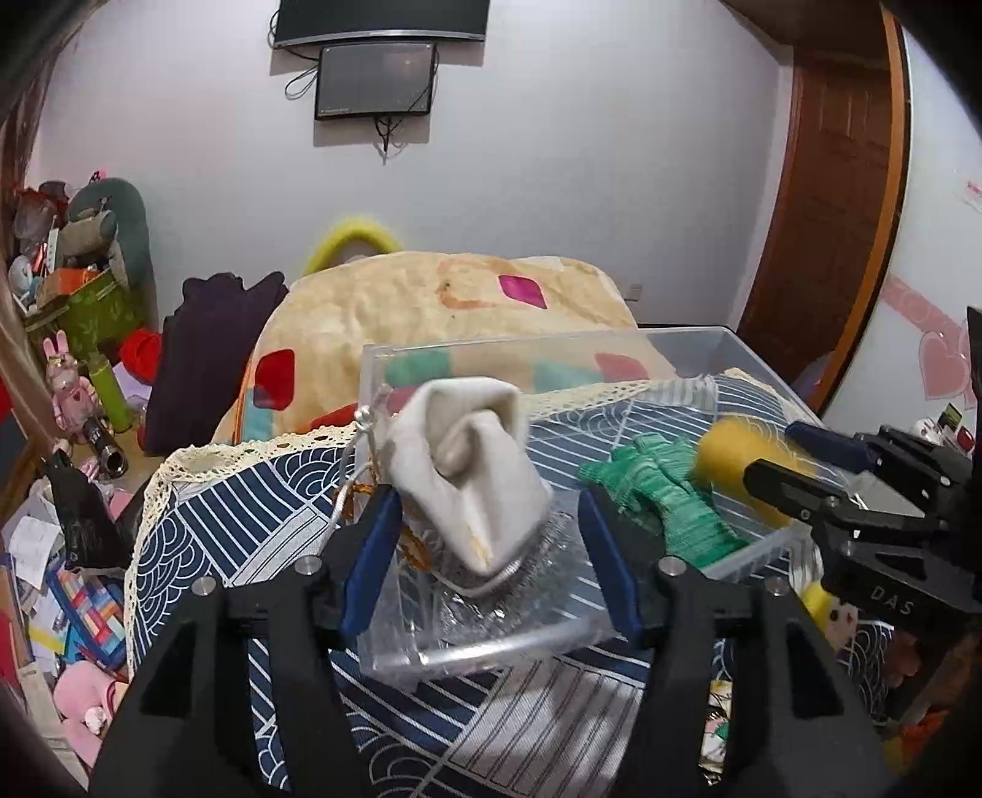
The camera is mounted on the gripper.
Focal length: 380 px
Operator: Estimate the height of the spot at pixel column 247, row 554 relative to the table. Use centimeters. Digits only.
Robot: 0.0
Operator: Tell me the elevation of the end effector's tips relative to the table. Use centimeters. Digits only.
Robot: 7.3
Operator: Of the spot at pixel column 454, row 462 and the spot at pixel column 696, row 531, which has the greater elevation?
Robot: spot at pixel column 454, row 462
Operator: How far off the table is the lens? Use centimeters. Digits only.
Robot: 18.3
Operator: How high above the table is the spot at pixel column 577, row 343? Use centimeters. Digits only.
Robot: 6.5
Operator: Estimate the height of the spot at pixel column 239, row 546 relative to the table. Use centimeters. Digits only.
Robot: 0.0
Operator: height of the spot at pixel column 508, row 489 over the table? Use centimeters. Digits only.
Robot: 8.8
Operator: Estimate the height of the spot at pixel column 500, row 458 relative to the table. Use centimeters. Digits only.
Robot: 9.2
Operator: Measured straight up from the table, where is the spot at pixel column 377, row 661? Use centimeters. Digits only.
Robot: 7.5
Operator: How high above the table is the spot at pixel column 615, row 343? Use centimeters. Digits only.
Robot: 6.2
